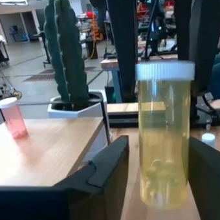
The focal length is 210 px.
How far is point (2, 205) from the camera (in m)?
0.034
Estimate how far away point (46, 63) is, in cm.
534.8
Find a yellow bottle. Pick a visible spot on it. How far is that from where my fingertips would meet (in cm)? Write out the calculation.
Where the fingertips would meet: at (160, 146), depth ≈ 11.0 cm
Yellow bottle: at (164, 121), depth ≈ 9.2 cm
Ahead = object depth - fingertip depth = 9.2 - 11.0 = -1.8 cm
Right of the fingertips ≈ 0.0 cm
Down from the fingertips ≈ -1.4 cm
Total distance = √(ahead² + right² + down²) = √((-1.8)² + 0.0² + (-1.4)²) = 2.3 cm
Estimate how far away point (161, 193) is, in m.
0.094
